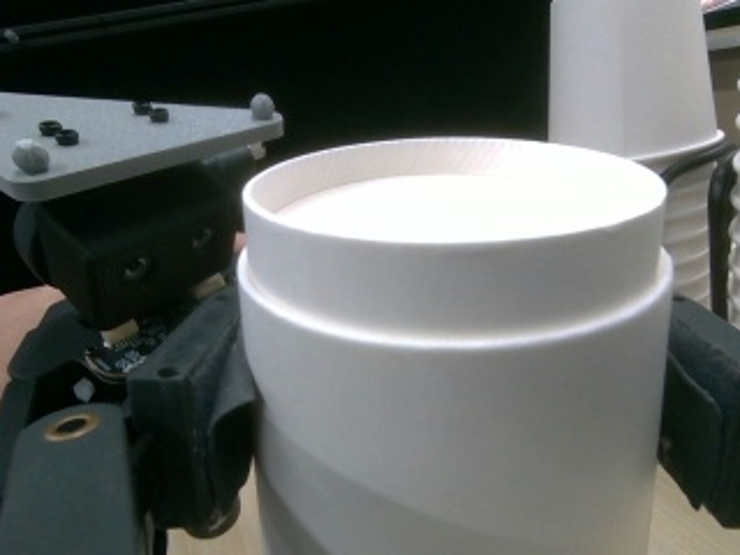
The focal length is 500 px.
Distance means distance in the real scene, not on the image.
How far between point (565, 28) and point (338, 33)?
1045mm

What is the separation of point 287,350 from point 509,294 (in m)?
0.028

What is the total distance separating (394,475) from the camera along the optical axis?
0.060 metres

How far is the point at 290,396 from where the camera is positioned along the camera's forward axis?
0.065 m

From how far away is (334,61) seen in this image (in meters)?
1.185

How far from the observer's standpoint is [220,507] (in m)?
0.073

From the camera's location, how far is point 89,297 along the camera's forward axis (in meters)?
0.125

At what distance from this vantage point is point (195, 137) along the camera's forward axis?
119 millimetres

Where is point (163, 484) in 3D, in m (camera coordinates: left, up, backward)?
(0.028, -0.029, -0.071)

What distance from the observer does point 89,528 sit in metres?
0.051

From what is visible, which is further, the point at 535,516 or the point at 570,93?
the point at 570,93

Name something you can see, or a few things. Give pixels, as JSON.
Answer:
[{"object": "grey three-cornered plate", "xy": [82, 137]}]

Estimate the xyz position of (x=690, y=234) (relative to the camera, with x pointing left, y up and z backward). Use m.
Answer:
(-0.152, 0.020, -0.230)

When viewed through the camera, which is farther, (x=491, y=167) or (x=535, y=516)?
(x=491, y=167)

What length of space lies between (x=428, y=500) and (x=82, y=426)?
1.78 inches

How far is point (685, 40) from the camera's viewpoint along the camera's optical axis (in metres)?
0.216

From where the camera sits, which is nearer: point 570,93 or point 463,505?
point 463,505

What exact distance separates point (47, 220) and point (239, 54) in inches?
43.75
